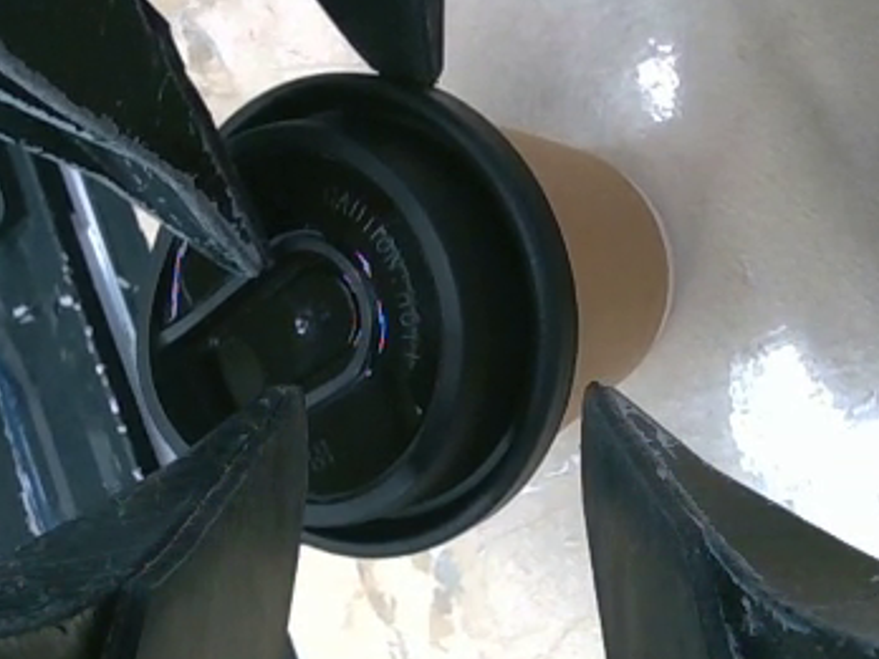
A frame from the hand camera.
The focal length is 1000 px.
What is the distance that the fingertips are from the black lid at <415, 296>?

Something like 2.0 centimetres.

